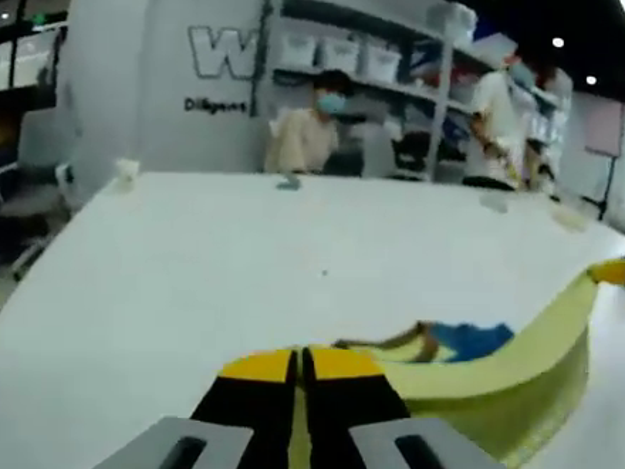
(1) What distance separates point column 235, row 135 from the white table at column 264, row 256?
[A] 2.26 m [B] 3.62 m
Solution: [A] 2.26 m
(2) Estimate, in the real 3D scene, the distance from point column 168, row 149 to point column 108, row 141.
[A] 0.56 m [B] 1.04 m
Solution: [A] 0.56 m
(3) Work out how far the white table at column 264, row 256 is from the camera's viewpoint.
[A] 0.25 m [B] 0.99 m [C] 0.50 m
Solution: [C] 0.50 m
